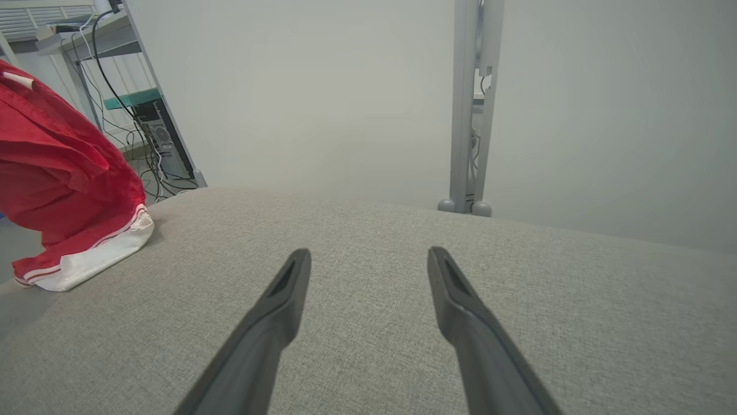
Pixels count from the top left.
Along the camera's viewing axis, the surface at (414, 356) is 190 mm out.
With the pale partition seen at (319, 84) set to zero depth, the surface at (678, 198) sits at -230 mm.
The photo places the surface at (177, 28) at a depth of 819 mm.
